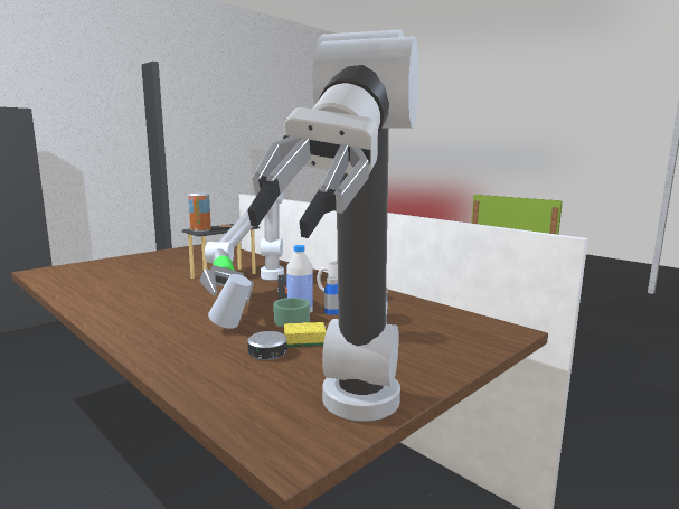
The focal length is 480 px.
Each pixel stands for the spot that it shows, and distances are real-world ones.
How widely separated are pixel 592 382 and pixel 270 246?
67.24 inches

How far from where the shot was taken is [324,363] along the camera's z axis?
79.4 cm

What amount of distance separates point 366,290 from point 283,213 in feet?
4.551

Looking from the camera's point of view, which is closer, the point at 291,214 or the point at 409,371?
the point at 409,371

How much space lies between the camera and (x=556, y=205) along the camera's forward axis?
2.172 meters

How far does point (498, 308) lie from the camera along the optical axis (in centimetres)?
142.3

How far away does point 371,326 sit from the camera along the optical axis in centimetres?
77.3

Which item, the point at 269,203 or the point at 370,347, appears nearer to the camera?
the point at 269,203

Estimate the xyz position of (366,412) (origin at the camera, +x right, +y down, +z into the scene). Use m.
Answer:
(0.044, 0.258, 0.778)

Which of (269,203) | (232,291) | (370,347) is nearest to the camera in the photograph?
(269,203)

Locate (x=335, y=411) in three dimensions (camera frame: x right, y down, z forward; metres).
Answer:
(-0.008, 0.262, 0.798)

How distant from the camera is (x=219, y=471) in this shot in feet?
5.321

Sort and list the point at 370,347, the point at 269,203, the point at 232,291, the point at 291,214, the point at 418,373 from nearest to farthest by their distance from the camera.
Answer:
the point at 269,203, the point at 370,347, the point at 418,373, the point at 232,291, the point at 291,214

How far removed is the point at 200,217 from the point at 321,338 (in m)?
0.685

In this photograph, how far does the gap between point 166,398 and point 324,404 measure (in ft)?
0.941

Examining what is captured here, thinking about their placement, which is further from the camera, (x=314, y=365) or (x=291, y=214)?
(x=291, y=214)

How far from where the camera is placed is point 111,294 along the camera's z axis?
144.3cm

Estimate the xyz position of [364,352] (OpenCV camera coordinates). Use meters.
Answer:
(0.040, 0.160, 0.776)

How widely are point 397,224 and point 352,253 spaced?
93.2 cm

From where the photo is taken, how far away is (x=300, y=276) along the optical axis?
1.261 m

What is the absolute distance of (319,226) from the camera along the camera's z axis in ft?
6.347

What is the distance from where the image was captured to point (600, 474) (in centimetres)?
162.6

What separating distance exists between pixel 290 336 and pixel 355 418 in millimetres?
330
